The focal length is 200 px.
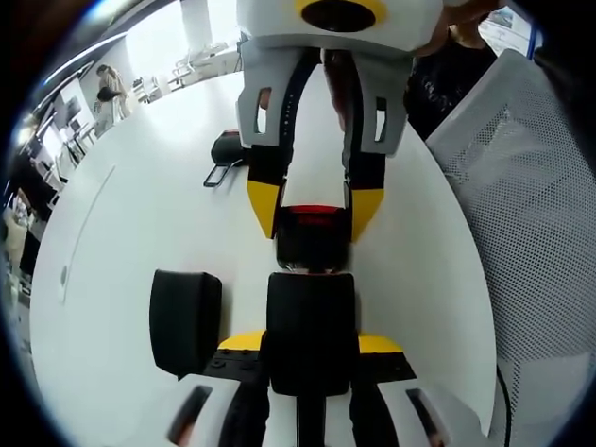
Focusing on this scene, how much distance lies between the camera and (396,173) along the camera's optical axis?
0.193m

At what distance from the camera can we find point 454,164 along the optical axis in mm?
190

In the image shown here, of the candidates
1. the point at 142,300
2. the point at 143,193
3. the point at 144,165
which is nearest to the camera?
the point at 142,300

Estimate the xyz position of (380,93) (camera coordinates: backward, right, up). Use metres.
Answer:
(-0.086, 0.043, 0.073)

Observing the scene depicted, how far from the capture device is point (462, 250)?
141 mm

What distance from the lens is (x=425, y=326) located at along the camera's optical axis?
0.111 meters

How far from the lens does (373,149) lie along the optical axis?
106 millimetres

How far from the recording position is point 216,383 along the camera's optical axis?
0.050 m

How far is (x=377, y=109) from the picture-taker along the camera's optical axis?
0.094 metres

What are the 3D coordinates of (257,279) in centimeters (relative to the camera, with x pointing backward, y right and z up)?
(-13.9, -3.0, -4.0)

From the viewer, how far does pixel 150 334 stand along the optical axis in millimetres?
93

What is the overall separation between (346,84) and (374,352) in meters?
0.149

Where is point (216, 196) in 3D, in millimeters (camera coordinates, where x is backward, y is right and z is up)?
(-185, -80, 28)

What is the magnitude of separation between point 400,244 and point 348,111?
0.362ft

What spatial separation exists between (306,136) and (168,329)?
0.239 m

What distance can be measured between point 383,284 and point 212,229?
14.7cm

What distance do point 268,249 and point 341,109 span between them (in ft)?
0.385

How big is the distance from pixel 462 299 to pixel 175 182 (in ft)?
1.045

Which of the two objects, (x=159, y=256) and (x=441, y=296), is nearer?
(x=441, y=296)

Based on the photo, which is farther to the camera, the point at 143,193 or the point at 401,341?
the point at 143,193

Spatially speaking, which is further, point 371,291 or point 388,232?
point 388,232

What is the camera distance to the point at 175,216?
0.574 ft

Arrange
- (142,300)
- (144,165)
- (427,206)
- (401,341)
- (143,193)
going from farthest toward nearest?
1. (144,165)
2. (143,193)
3. (427,206)
4. (142,300)
5. (401,341)
